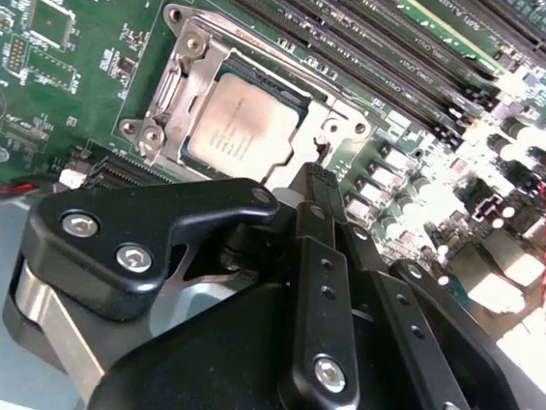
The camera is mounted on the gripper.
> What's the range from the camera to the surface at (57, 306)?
6.9 centimetres
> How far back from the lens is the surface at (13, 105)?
18.0 centimetres
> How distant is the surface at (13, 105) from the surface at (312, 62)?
14.0 centimetres
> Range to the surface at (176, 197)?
9.6 centimetres
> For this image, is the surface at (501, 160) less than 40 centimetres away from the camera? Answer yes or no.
Yes
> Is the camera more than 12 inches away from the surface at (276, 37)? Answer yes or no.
No
